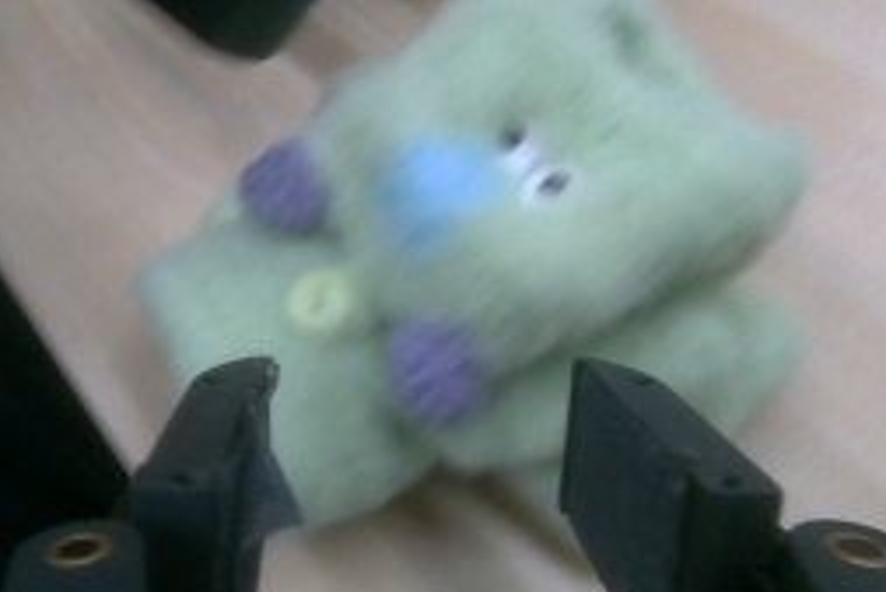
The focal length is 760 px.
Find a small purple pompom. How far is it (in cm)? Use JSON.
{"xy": [281, 187], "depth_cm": 11.6}
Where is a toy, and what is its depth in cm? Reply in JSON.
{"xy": [506, 215], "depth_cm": 11.6}
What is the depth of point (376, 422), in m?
0.113
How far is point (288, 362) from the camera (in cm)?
11.0
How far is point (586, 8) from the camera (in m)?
0.131
